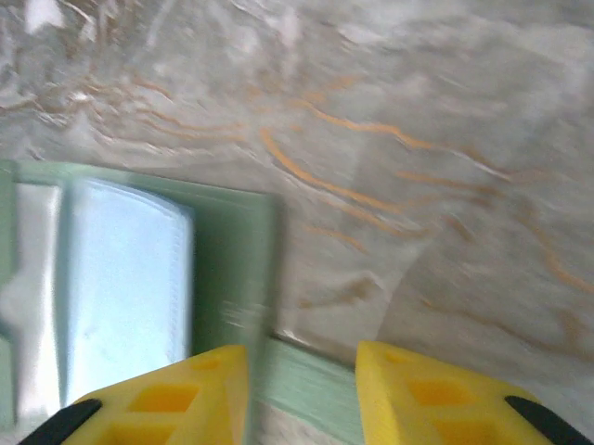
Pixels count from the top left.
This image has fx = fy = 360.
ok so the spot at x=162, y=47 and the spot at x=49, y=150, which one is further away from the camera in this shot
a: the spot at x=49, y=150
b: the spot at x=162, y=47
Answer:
a: the spot at x=49, y=150
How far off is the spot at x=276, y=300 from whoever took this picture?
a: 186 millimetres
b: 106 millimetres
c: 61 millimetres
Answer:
b: 106 millimetres
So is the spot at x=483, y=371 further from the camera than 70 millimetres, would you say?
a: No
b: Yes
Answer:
b: Yes
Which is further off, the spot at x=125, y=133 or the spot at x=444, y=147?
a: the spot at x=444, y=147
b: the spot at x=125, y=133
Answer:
b: the spot at x=125, y=133
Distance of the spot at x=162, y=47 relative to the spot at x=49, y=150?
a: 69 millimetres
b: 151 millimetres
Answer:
a: 69 millimetres
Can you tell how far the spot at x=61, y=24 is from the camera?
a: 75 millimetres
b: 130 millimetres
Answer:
b: 130 millimetres
